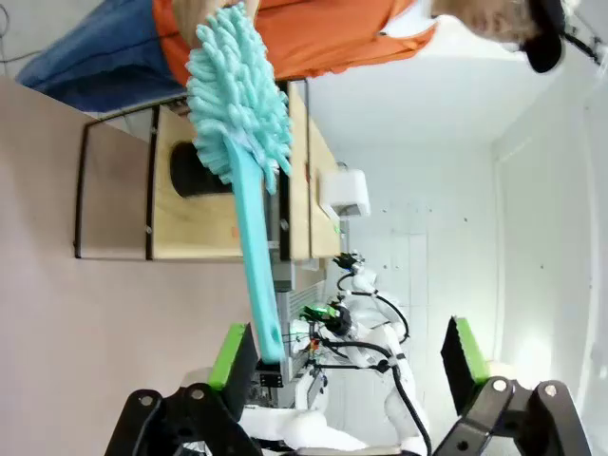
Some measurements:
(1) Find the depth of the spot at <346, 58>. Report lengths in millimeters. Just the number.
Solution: 704
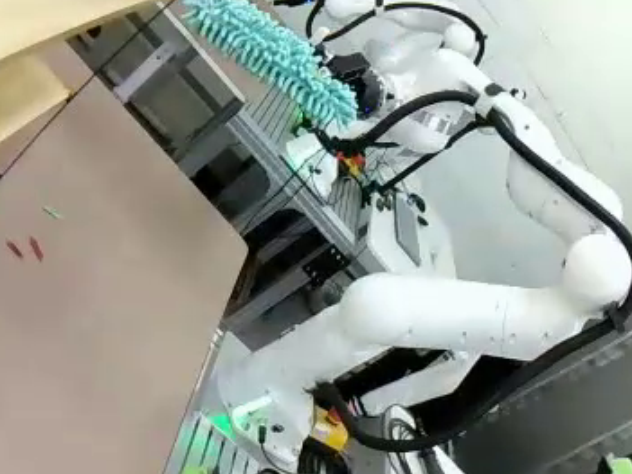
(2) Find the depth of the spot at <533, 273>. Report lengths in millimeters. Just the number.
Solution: 4017
